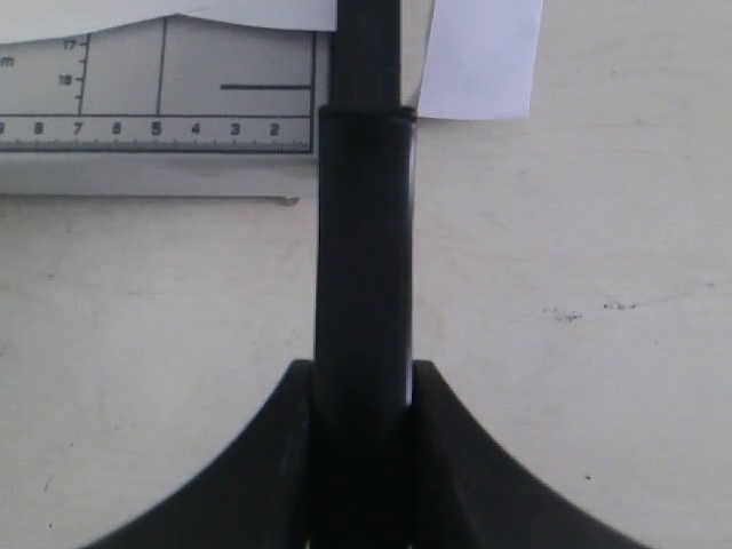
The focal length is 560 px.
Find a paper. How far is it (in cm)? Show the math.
Location: (484, 40)
Edges: (428, 51), (534, 65)
Size in pixels = sqrt((534 - 428)^2 + (65 - 51)^2) = 107 px
Actual size ≈ 3.6 cm
Distance = focal length * actual size / size in pixels = 560 * 3.6 / 107 = 18.8 cm
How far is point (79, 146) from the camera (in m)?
0.146
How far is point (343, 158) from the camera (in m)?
0.106
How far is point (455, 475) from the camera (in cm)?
7.4
